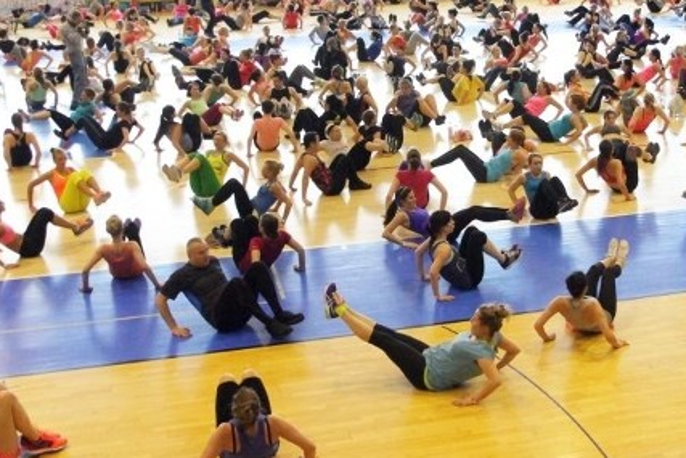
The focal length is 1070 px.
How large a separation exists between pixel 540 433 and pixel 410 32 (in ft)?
58.3

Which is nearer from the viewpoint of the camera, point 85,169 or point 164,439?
point 164,439

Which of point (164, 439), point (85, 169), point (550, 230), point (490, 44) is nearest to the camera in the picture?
point (164, 439)

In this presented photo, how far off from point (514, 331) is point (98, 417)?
396 cm

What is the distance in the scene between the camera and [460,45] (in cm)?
2474

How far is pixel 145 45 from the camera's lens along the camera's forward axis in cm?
2761

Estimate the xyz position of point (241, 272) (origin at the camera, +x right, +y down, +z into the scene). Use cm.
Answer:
(-112, 48, 1220)

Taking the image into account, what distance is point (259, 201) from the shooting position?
13.8 metres

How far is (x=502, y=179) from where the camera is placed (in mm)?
15631

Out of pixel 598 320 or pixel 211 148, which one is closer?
pixel 598 320

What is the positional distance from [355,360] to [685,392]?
3027 millimetres

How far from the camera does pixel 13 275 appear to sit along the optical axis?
12.9 metres

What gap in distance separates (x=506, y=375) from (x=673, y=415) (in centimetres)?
156

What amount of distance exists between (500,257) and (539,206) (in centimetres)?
213

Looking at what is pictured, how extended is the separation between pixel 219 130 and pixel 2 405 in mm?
8599

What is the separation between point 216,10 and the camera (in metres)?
34.5

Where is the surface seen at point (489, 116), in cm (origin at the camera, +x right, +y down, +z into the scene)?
(253, -194, 1834)

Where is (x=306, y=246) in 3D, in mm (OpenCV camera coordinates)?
(-448, 217, 13412)

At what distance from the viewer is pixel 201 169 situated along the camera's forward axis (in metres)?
14.8

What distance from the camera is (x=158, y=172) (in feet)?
56.1

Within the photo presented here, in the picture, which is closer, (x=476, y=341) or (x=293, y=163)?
(x=476, y=341)

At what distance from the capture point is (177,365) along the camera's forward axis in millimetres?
10279

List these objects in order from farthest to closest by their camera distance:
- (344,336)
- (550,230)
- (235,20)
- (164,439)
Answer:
(235,20) → (550,230) → (344,336) → (164,439)
